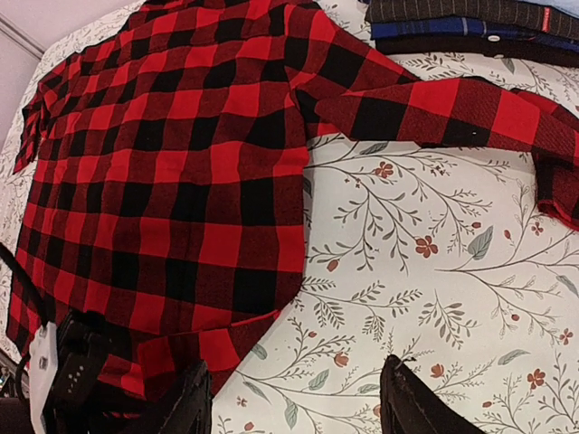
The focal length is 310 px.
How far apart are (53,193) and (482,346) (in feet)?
1.86

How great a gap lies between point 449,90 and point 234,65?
0.777ft

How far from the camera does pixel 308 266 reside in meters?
0.26

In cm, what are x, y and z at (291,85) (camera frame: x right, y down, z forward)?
(0.1, -13.2, 29.5)

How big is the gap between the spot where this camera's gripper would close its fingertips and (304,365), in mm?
163

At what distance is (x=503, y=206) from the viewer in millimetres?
225

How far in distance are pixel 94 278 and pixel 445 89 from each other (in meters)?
0.41

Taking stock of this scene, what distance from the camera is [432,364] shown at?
21.2 cm

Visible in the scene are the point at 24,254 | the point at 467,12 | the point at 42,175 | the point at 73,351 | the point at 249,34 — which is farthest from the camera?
the point at 42,175

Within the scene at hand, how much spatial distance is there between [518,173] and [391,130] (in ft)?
0.42

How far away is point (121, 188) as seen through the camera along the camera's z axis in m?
0.32

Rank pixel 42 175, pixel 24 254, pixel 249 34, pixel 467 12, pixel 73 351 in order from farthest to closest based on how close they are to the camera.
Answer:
pixel 42 175
pixel 24 254
pixel 249 34
pixel 467 12
pixel 73 351

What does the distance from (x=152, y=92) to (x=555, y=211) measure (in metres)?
0.47

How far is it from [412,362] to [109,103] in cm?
48.7

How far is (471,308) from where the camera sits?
0.704 feet

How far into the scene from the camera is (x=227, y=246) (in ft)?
0.91

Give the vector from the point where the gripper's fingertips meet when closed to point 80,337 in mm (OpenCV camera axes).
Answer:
(-108, 10, 29)

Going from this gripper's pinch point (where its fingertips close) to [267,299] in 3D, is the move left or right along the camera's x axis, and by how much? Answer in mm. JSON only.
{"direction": "left", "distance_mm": 22}

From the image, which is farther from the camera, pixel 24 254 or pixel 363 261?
pixel 24 254

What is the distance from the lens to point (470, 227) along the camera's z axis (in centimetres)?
23.0

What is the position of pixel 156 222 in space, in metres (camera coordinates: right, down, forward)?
(-0.141, 0.008, 0.302)

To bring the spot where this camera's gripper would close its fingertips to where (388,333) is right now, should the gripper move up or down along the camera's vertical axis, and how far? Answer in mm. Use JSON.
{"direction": "down", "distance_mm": 43}

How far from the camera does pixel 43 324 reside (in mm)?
129

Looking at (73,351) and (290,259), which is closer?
(73,351)

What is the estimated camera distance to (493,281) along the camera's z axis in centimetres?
21.4

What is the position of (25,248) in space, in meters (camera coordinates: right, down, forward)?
(-0.432, 0.054, 0.371)

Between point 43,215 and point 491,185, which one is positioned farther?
point 43,215
